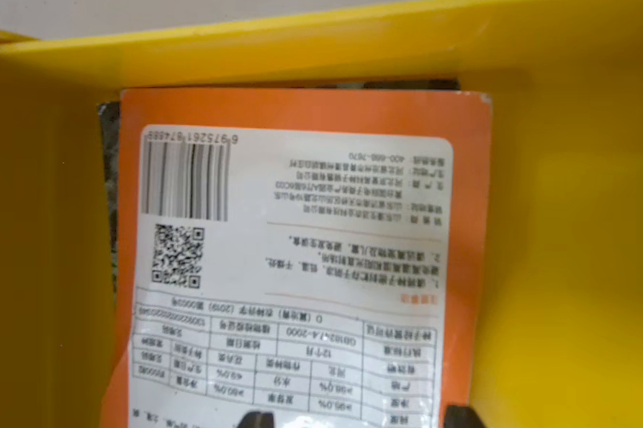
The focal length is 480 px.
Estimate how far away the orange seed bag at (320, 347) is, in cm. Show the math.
True size ≈ 10.5 cm
Edge pixels: (117, 334), (471, 358)
Size in the image = √((471 - 117)² + (358 - 334)²) = 355 px
Distance from the camera = focal length × true size / size in the image = 480 × 10.5 / 355 = 14.2 cm
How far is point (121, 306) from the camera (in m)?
0.148
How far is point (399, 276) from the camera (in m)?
0.128
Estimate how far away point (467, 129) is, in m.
0.123
